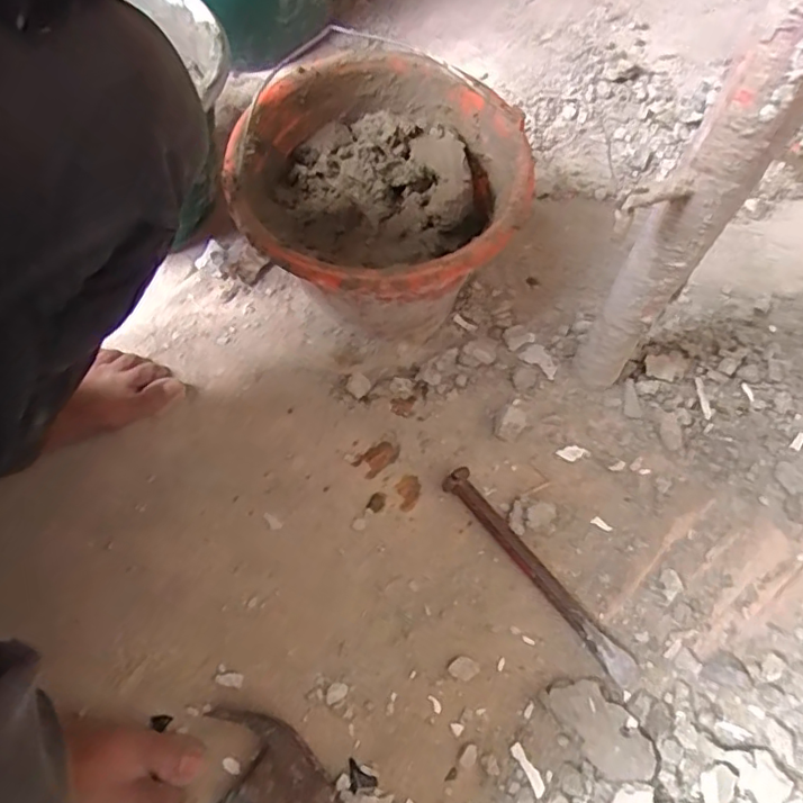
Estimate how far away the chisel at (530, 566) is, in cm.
50.1
